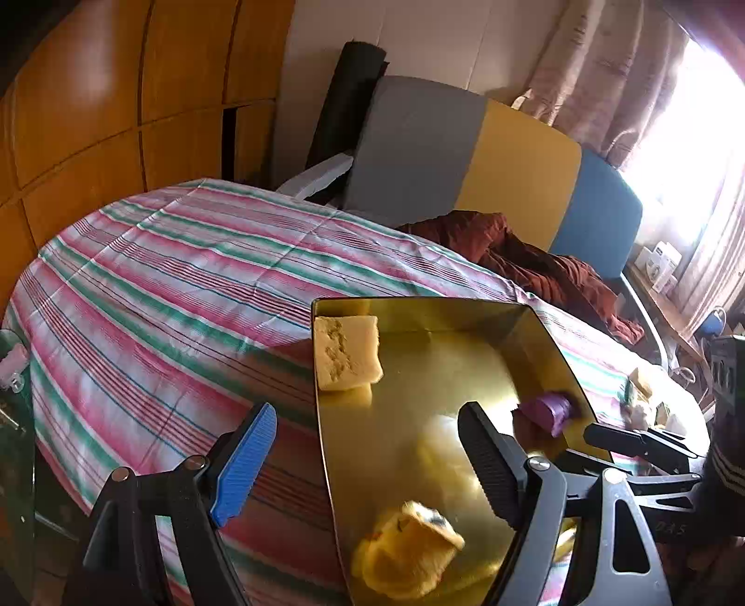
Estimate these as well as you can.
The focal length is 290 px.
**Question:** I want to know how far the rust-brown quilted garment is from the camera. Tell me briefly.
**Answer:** Maybe 54.5 cm.

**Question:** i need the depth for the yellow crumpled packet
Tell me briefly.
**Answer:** 11.9 cm from the camera.

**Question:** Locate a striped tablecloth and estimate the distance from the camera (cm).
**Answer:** 162,288, 30.0 cm

